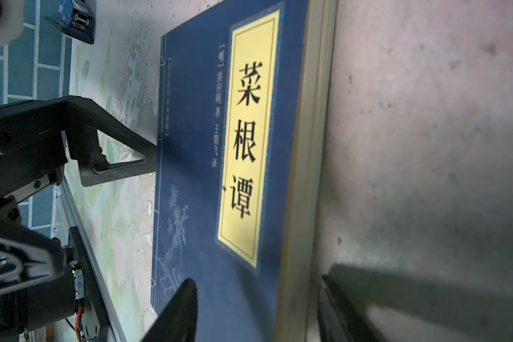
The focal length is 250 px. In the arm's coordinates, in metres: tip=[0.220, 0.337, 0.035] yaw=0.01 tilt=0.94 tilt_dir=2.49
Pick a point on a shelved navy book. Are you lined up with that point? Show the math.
Shelved navy book: at (245, 60)
Going straight down, the gripper lands at: (256, 288)
Offset right in the picture ≈ -0.006 m
Offset up in the picture ≈ 0.085 m
Picture right, in the arm's axes = (cos(yaw), sin(yaw)) = (cos(0.01), sin(0.01)) = (1.000, 0.010)
Picture up, in the arm's axes = (-sin(yaw), cos(yaw)) = (-0.010, 1.000)
Move = offset right × picture right + offset up × picture up = -0.006 × (1.000, 0.010) + 0.085 × (-0.010, 1.000) = (-0.007, 0.085) m
Goal = tip + move = (0.220, 0.337) + (-0.007, 0.085) = (0.213, 0.422) m
Length of the move = √((-0.007)² + 0.085²) = 0.085 m
Lined up (within 0.02 m)? 0.085 ≥ 0.02, so no
